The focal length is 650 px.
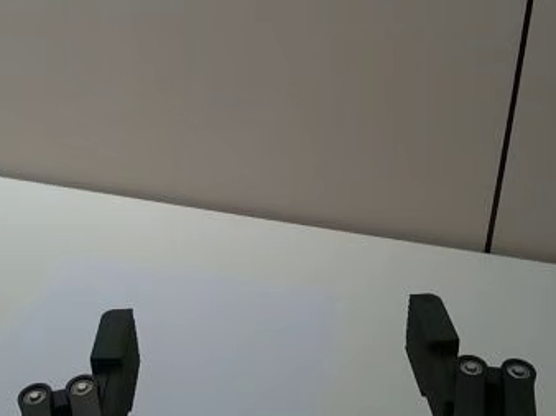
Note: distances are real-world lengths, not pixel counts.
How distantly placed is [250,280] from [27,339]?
0.533 ft

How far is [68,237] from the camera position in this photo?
537mm

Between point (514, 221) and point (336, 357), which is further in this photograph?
point (514, 221)

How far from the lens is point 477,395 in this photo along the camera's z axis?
0.465 ft

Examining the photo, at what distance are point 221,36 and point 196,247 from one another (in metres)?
0.173

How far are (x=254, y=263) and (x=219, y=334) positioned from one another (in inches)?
3.40

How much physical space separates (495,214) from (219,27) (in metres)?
0.271

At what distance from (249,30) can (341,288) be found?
21.4cm

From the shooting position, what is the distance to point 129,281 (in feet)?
1.598

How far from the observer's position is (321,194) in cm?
56.0

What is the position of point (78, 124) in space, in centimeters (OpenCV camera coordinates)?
(-18.5, -7.8, 58.9)

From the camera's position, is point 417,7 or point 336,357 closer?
point 336,357

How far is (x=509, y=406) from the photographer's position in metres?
0.138

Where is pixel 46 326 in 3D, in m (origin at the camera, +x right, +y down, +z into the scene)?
(-0.156, 0.080, 0.439)

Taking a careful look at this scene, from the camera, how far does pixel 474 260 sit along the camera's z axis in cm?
52.6

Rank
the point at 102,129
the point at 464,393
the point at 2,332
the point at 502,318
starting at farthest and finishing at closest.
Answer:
the point at 102,129
the point at 502,318
the point at 2,332
the point at 464,393

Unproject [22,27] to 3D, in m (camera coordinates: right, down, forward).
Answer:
(-0.229, -0.162, 0.559)

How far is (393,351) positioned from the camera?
1.412ft

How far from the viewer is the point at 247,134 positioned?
0.551 meters

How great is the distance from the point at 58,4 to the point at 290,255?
29.3 cm

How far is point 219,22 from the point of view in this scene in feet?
1.685

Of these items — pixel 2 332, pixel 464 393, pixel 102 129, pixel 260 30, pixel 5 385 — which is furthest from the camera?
pixel 102 129

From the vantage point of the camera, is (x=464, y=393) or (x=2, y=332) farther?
(x=2, y=332)
